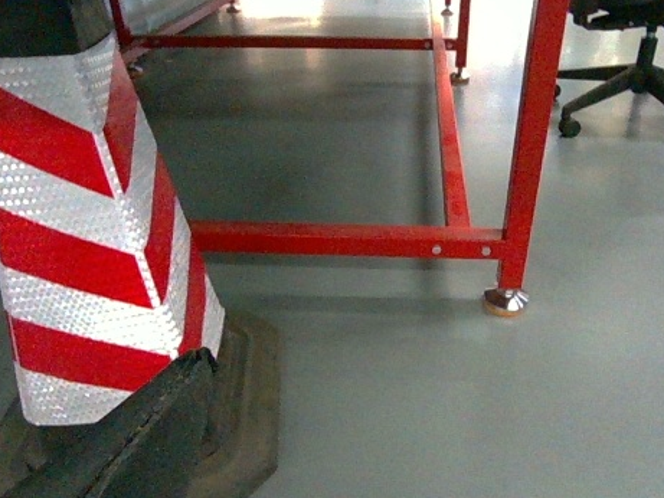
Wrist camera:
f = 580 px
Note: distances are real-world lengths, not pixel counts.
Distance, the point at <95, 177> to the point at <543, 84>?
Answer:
57.4 centimeters
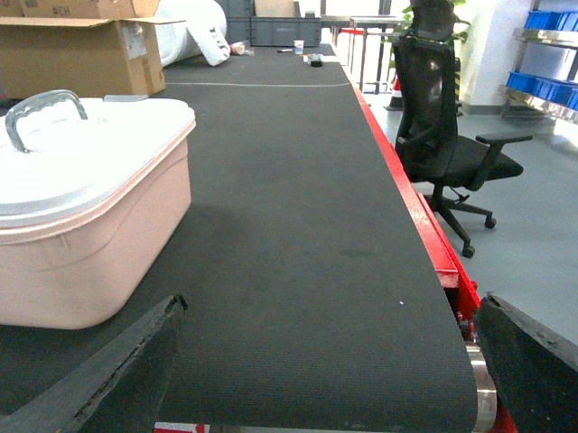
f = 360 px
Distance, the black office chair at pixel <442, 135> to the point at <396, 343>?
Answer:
147.0 centimeters
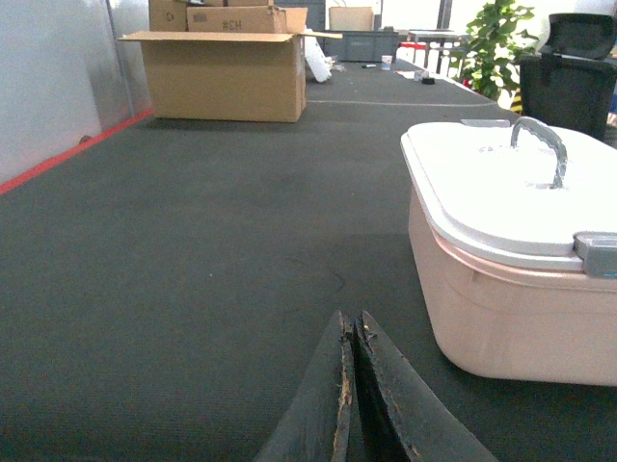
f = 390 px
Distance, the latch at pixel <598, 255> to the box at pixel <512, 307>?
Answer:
6.7 centimeters
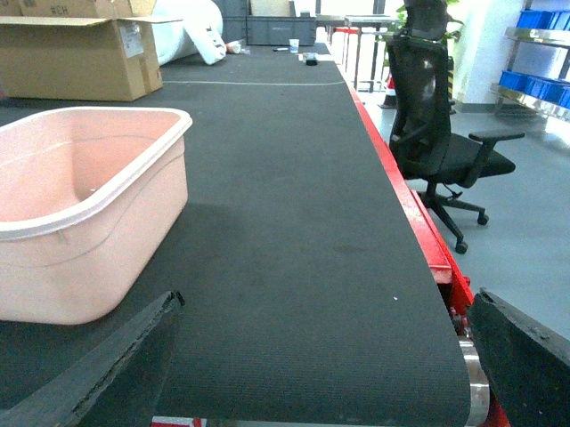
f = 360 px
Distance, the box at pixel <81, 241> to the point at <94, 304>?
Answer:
7.9 centimeters
